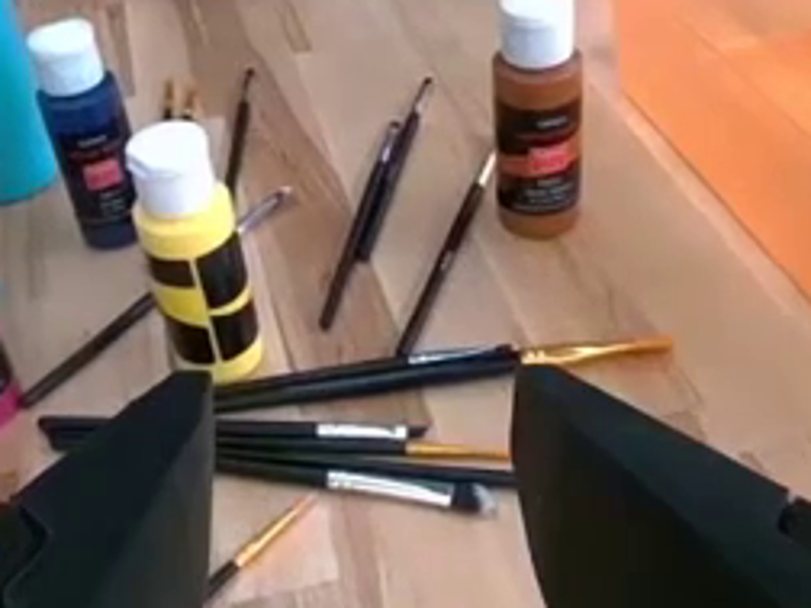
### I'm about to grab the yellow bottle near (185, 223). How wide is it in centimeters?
3.1 cm.

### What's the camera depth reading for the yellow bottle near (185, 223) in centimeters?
34.5 cm.

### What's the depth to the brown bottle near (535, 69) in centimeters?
38.3 cm.

